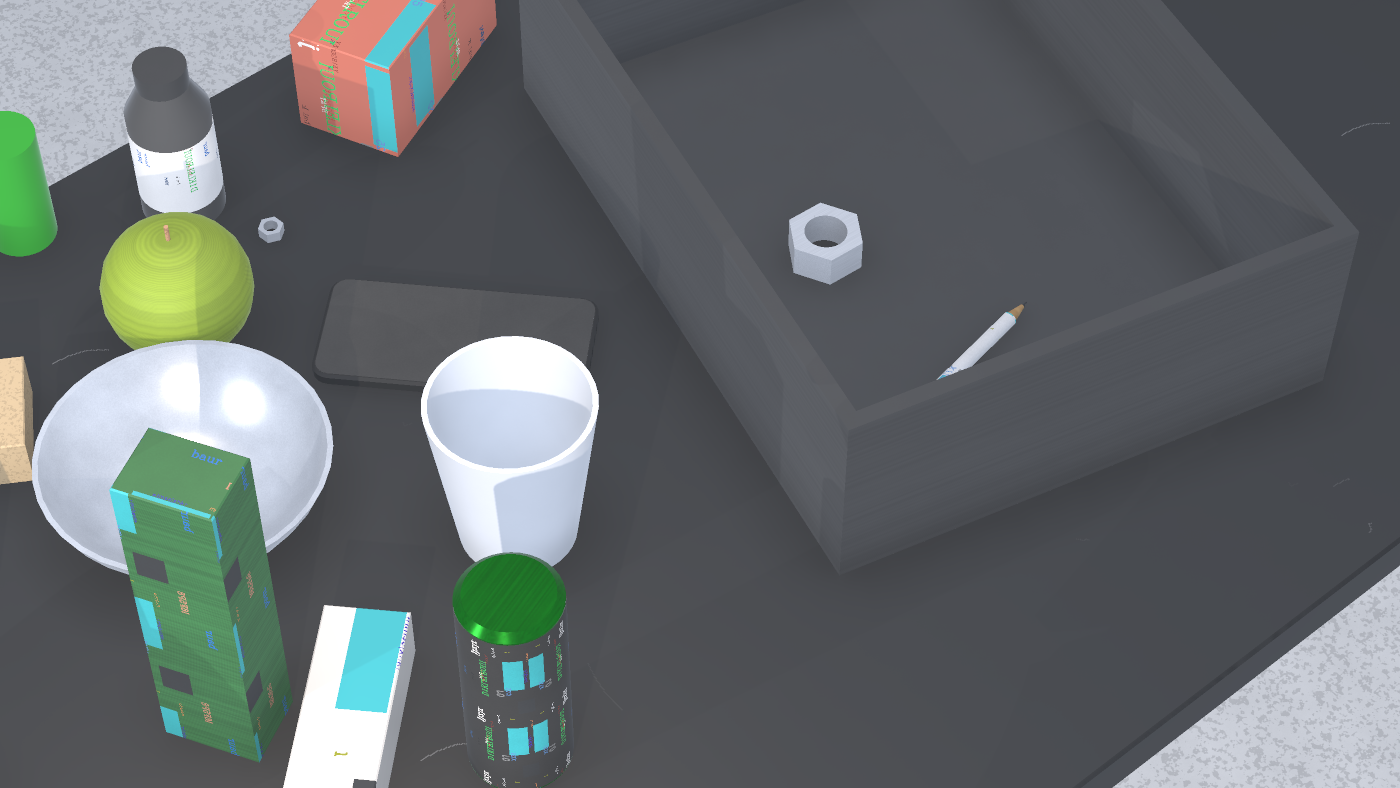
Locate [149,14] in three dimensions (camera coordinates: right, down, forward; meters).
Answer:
(-0.558, -0.385, 3.130)

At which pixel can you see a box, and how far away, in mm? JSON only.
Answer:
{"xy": [203, 592], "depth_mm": 1428}

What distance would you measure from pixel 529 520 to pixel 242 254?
0.243 metres

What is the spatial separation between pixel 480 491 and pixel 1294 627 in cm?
42.6

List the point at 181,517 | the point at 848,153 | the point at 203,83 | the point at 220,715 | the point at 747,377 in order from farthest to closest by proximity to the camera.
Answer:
the point at 203,83 > the point at 848,153 > the point at 747,377 > the point at 220,715 > the point at 181,517

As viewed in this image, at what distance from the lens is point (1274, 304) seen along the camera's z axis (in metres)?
1.613

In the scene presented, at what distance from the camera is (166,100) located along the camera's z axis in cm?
169.3

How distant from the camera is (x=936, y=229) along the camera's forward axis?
1759 millimetres

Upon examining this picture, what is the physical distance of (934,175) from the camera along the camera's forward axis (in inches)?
70.33

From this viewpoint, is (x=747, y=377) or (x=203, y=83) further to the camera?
(x=203, y=83)

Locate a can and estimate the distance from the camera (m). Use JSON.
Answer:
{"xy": [514, 670], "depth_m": 1.437}

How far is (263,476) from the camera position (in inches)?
64.62

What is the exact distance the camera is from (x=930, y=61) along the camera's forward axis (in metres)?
1.846

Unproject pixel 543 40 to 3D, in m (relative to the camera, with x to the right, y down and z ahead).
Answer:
(-0.089, -0.202, 1.764)

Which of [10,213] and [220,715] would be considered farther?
[10,213]

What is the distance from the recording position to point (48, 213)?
1.741 m

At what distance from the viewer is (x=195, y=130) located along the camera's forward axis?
5.603ft

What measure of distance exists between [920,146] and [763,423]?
249 millimetres

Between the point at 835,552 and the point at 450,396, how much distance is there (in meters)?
0.215
